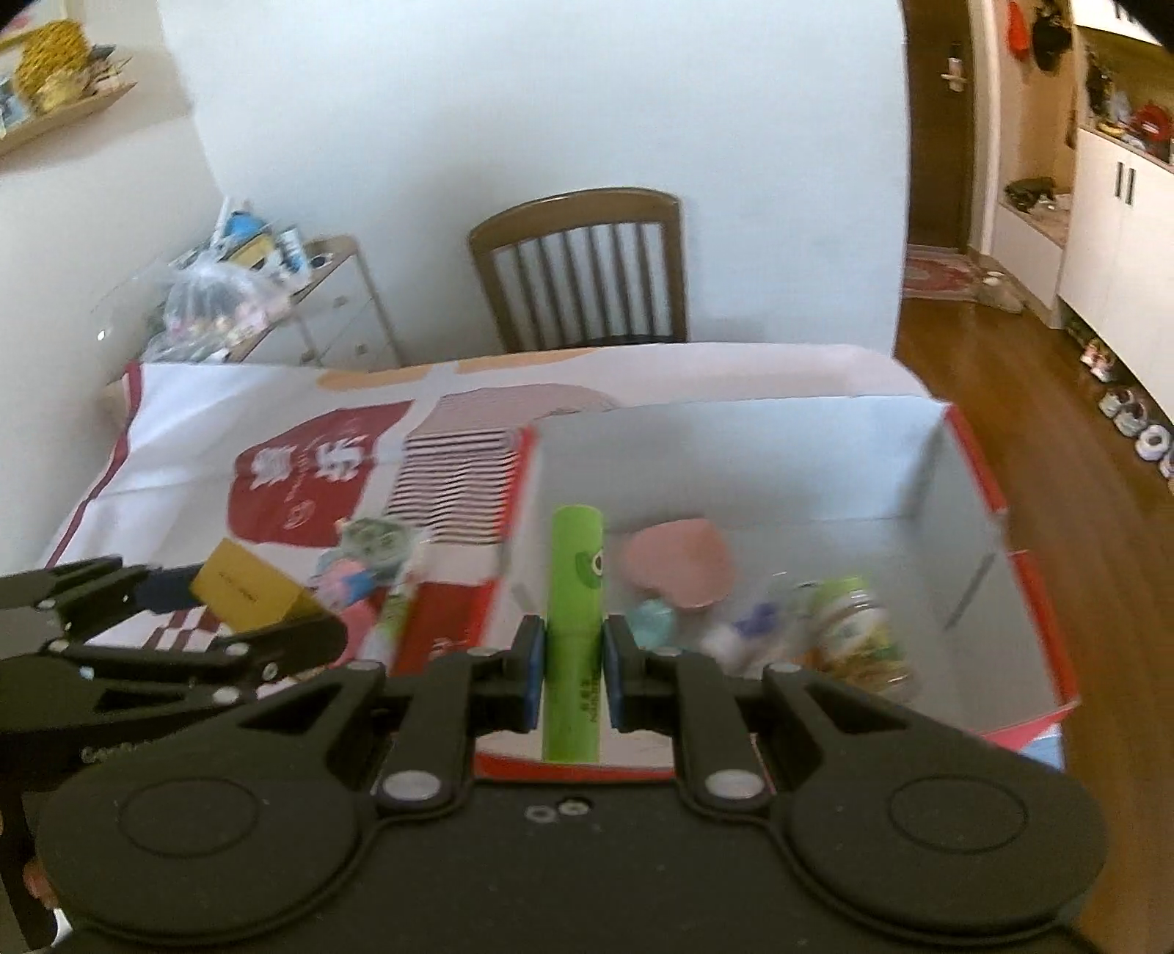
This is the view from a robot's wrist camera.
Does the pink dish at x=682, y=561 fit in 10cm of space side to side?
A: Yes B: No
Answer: A
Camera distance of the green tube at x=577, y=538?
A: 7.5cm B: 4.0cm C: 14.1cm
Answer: C
